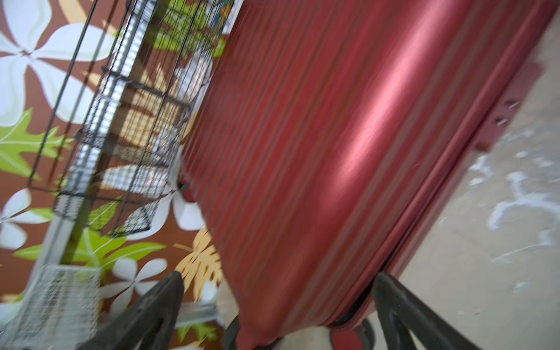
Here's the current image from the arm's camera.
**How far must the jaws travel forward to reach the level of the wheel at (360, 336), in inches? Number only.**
3.5

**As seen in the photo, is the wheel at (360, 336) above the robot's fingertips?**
no

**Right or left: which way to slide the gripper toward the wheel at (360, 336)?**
right

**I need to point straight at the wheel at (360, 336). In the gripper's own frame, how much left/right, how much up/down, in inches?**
right by 4.7, then down by 9.3

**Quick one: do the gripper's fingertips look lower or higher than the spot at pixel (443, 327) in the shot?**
higher

